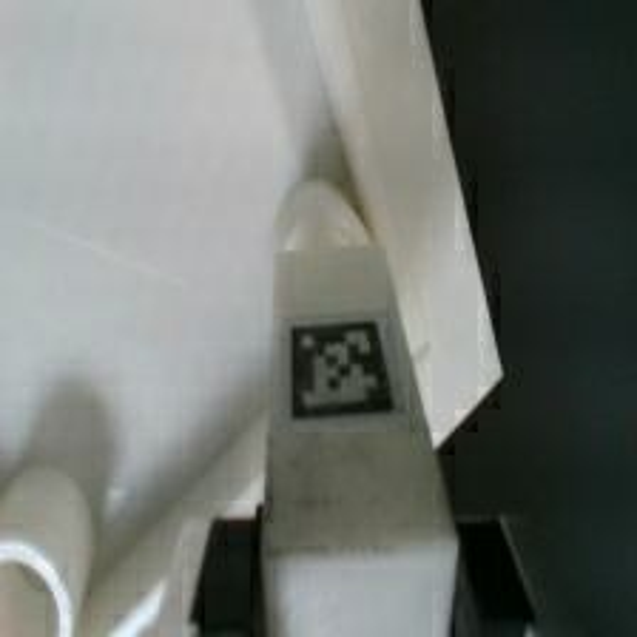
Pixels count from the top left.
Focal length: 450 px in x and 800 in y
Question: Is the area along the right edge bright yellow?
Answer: No, the area along the right edge is very dark, almost black.

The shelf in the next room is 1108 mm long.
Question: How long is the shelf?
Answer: 1108 mm

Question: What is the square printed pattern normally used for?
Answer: Visual tracking or identification by a camera

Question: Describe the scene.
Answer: A pale gripper part with a square black-and-white marker reaches over a white surface with a raised rim. A rounded white piece sits beyond its tip, and a hollow, round-ended white piece is at the lower left. The area to the right is very dark.

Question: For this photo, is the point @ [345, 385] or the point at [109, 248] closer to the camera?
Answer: I'd say the point @ [345, 385].

